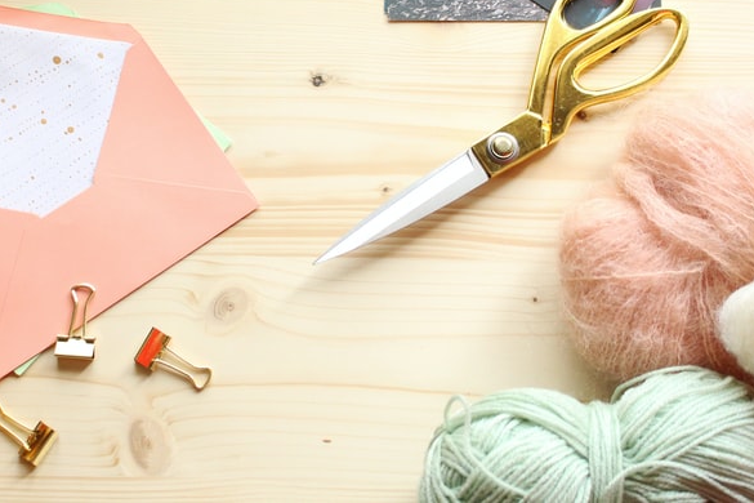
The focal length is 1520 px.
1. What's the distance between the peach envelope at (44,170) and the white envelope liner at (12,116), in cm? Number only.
3.8
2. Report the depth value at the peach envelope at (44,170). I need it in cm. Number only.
85.6
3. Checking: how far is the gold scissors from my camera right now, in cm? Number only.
84.0
